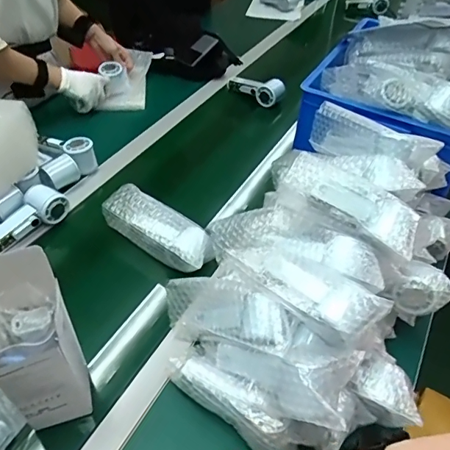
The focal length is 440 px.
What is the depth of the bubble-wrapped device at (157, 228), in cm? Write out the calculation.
Opposite edges: (108, 198), (208, 261)
Actual size: about 20.2 cm
Size in the image = sqrt((208 - 108)^2 + (261 - 198)^2) = 118 px
Distance = focal length * actual size / size in the image = 440 * 20.2 / 118 = 75.3 cm
